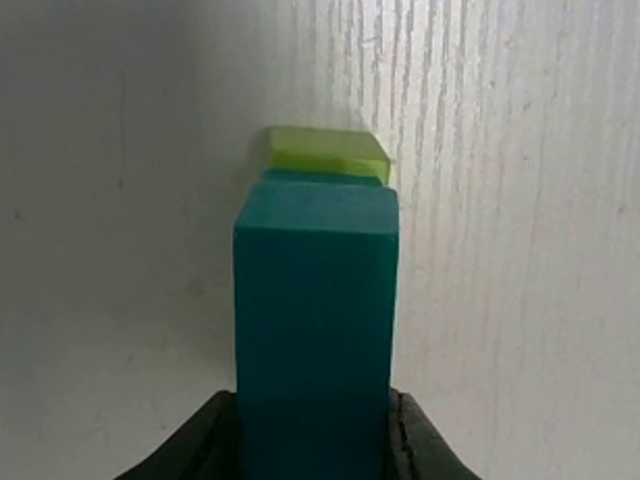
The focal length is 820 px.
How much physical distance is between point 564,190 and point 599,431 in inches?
2.95

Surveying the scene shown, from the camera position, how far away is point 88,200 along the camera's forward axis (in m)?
0.193

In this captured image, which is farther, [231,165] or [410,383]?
[410,383]

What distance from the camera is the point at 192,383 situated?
212mm

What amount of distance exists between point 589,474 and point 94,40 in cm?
17.8

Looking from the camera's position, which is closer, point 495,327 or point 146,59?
point 146,59

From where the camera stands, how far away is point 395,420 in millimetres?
128

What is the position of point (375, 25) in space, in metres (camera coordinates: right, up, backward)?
(0.012, 0.047, -0.186)

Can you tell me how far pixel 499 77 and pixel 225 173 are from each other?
68mm

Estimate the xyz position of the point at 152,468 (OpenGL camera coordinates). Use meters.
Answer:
(-0.021, -0.029, -0.101)

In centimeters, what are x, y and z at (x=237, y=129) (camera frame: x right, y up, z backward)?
(-1.9, 2.5, -19.1)

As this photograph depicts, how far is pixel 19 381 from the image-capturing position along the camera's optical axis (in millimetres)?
208

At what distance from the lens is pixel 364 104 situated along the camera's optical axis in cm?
19.1

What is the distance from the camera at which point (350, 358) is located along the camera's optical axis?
0.131 m

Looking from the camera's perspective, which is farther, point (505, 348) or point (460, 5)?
point (505, 348)

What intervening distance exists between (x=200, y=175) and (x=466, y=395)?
0.093m

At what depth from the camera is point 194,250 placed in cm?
20.0

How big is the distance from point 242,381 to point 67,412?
0.098 metres

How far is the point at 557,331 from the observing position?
216 mm

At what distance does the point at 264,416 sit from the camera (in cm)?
13.4

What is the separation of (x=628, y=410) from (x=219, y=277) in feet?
0.401
